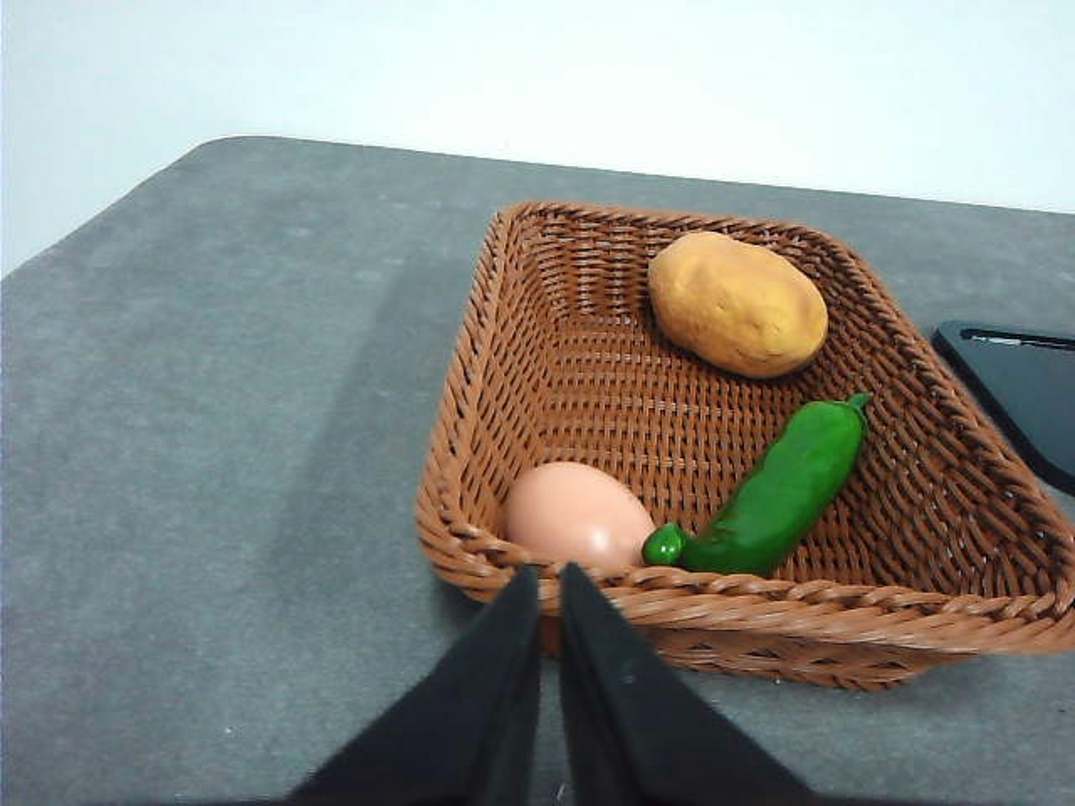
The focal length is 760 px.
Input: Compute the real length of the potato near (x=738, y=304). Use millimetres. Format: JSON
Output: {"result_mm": 95}
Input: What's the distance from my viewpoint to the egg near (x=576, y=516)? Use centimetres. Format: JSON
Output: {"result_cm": 24.2}
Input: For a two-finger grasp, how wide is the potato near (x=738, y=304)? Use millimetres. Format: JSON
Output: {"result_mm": 62}
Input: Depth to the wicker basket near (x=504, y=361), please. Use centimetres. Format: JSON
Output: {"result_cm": 31.6}
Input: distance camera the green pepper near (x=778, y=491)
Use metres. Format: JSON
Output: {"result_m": 0.276}
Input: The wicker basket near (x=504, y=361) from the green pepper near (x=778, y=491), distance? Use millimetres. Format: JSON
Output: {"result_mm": 119}
